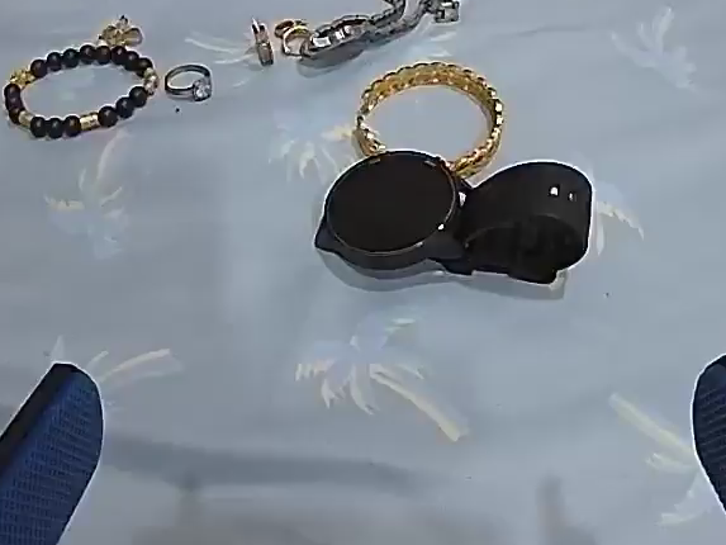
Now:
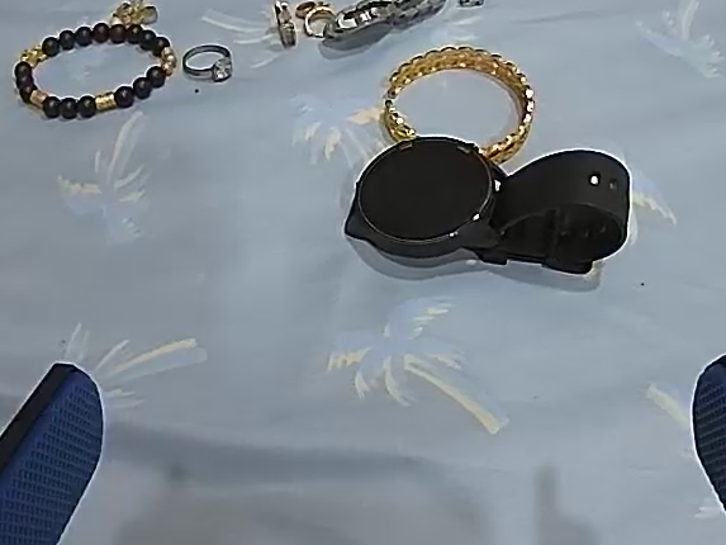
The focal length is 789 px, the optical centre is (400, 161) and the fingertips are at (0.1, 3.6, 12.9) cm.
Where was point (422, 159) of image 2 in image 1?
[389, 172]
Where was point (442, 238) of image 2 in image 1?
[408, 250]
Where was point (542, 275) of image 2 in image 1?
[508, 285]
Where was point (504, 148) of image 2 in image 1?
[472, 162]
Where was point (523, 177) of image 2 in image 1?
[488, 189]
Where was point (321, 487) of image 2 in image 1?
[291, 492]
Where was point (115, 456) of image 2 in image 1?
[107, 459]
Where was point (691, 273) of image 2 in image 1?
[659, 283]
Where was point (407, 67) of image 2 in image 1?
[380, 84]
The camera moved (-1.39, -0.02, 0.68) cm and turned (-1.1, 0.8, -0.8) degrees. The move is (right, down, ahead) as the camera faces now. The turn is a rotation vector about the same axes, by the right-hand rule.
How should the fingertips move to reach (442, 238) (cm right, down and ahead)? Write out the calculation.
Match in image 1: (408, 250)
Lens distortion: small
Corrected for the turn = (408, 250) rotated by (1.1, -0.8, 0.8) degrees = (396, 235)
Shift in x = 396 - 442 = -46 px
Pixels from centre = 396 - 400 = -4 px
Depth = (focal length · move right - pixels from centre · move ahead) / shift = (789 · (-1.39) - (-4) · 0.68) / (-46) = (-1096.71 - (-2.72)) / (-46) = -1093.99 / (-46) = 23.8 cm
Right of the camera = (x - centre x) · depth / focal length = (442 - 400) · 23.8 / 789 = 1.3 cm
Down from the camera = (y - centre y) · depth / focal length = (238 - 161) · 23.8 / 789 = 2.3 cm
Offset = (right, down, depth) - fingertips = (1.3, 2.3, 23.8) - (0.1, 3.6, 12.9) = (1.2, -1.3, 10.9) cm
Would closing now pinch that exact spot? no
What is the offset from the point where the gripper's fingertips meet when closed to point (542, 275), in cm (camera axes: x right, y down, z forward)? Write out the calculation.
Match in image 1: (508, 285)
Lens distortion: small
Corrected for the turn = (508, 285) rotated by (1.1, -0.8, 0.8) degrees = (495, 271)
Shift in x = 495 - 542 = -47 px
Pixels from centre = 495 - 400 = 95 px
Depth = (focal length · move right - pixels from centre · move ahead) / shift = (789 · (-1.39) - 95 · 0.68) / (-47) = (-1096.71 - 64.6) / (-47) = -1161.31 / (-47) = 24.7 cm
Right of the camera = (x - centre x) · depth / focal length = (542 - 400) · 24.7 / 789 = 4.4 cm
Down from the camera = (y - centre y) · depth / focal length = (275 - 161) · 24.7 / 789 = 3.6 cm
Offset = (right, down, depth) - fingertips = (4.4, 3.6, 24.7) - (0.1, 3.6, 12.9) = (4.3, 0.0, 11.8) cm
Would closing now pinch that exact spot? no
